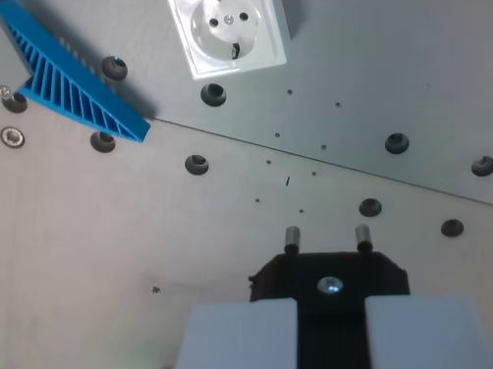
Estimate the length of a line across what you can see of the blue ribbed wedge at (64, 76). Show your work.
Actual size ≈ 3.8 cm
Edges: (40, 104), (79, 60)
Size in the image = √((79 − 40)² + (104 − 60)²) = 59 px
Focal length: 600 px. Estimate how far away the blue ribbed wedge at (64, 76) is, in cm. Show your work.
Distance from the camera = focal length × actual size ÷ size in the image = 600 × 3.8 ÷ 59 = 38.6 cm
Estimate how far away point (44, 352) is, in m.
0.551
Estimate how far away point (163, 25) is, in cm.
40.6
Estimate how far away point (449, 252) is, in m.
0.497
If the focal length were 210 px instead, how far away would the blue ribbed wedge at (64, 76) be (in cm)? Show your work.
Distance from the camera = focal length × actual size ÷ size in the image = 210 × 3.8 ÷ 59 = 13.5 cm
